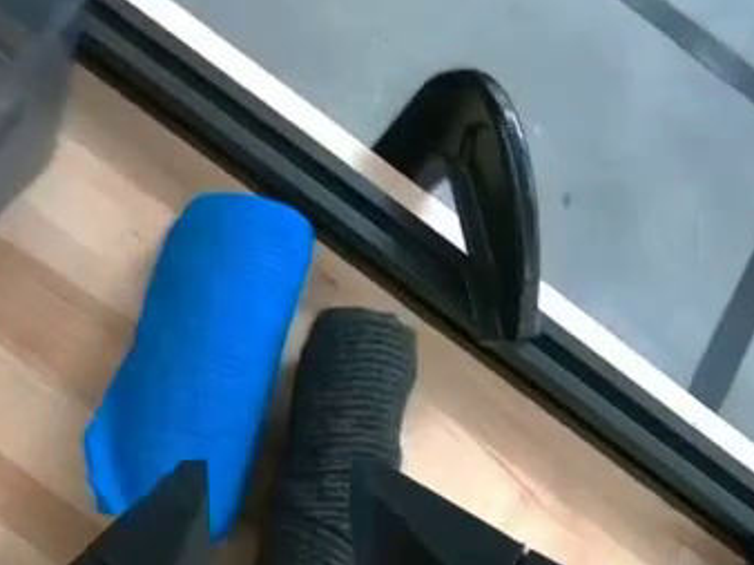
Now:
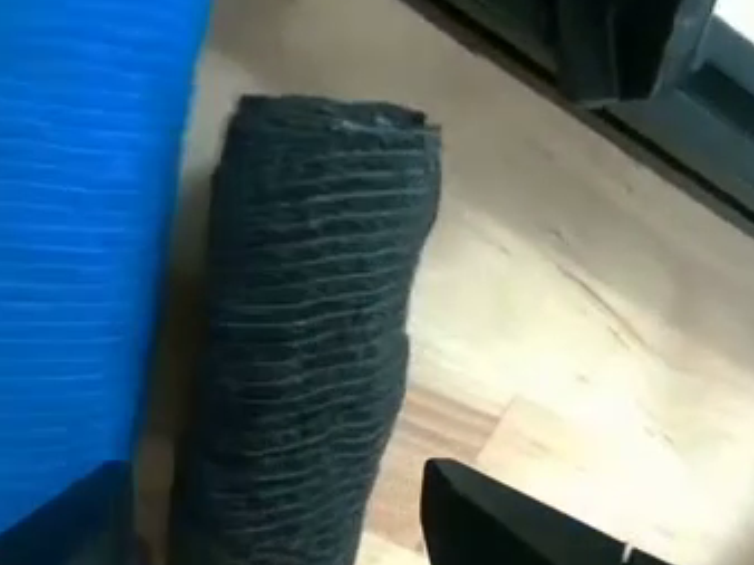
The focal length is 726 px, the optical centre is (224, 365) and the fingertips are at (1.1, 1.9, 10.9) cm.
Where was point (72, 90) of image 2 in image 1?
[242, 285]
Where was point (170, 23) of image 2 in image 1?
[288, 269]
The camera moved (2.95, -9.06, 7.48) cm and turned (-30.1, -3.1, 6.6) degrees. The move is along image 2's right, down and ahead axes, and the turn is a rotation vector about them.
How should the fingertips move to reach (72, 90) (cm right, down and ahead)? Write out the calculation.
Match in image 1: (242, 285)
Lens distortion: small
With the camera's turn undone = (242, 285) rotated by (30.1, 3.1, -6.6) degrees = (254, -175)
Shift in y = -175 − 90 = -265 px
Pixels from centre = -175 − 365 = -540 px
Depth = (focal length × move down − pixels from centre × move ahead) ÷ shift = (726 × (-9.06) − (-540) × 7.48) ÷ (-265) = (-6577.56 − (-4039.2)) ÷ (-265) = -2538.36 ÷ (-265) = 9.6 cm
Right of the camera = (x − centre x) × depth ÷ focal length = (72 − 224) × 9.6 ÷ 726 = -2.0 cm
Down from the camera = (y − centre y) × depth ÷ focal length = (90 − 365) × 9.6 ÷ 726 = -3.6 cm
Offset = (right, down, depth) − fingertips = (-2.0, -3.6, 9.6) − (1.1, 1.9, 10.9) = (-3.1, -5.5, -1.3) cm
Would closing now pinch that exact spot? no
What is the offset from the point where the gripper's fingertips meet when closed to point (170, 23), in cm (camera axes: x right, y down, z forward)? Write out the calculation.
Match in image 1: (288, 269)
Lens distortion: small
With the camera's turn undone = (288, 269) rotated by (30.1, 3.1, -6.6) degrees = (309, -209)
Shift in y = -209 − 23 = -232 px
Pixels from centre = -209 − 365 = -574 px
Depth = (focal length × move down − pixels from centre × move ahead) ÷ shift = (726 × (-9.06) − (-574) × 7.48) ÷ (-232) = (-6577.56 − (-4293.52)) ÷ (-232) = -2284.04 ÷ (-232) = 9.8 cm
Right of the camera = (x − centre x) × depth ÷ focal length = (170 − 224) × 9.8 ÷ 726 = -0.7 cm
Down from the camera = (y − centre y) × depth ÷ focal length = (23 − 365) × 9.8 ÷ 726 = -4.6 cm
Offset = (right, down, depth) − fingertips = (-0.7, -4.6, 9.8) − (1.1, 1.9, 10.9) = (-1.8, -6.5, -1.1) cm
Would closing now pinch that exact spot? no
